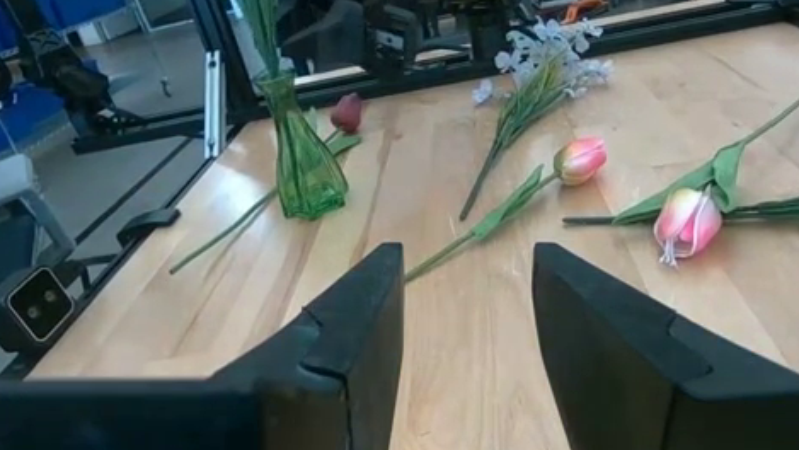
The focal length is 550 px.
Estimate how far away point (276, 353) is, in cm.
6.2
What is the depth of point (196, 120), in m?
0.787
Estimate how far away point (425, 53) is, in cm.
84.3
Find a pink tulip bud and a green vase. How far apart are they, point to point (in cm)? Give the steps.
Pink tulip bud: at (581, 157), depth ≈ 43.1 cm
Green vase: at (312, 188), depth ≈ 48.7 cm
Offset in the image plane ≈ 22.3 cm
Depth offset = 48.7 - 43.1 = 5.6 cm
Total distance = sqrt(offset in the image plane^2 + depth offset^2) = sqrt(22.3^2 + 5.6^2) = 23.0 cm
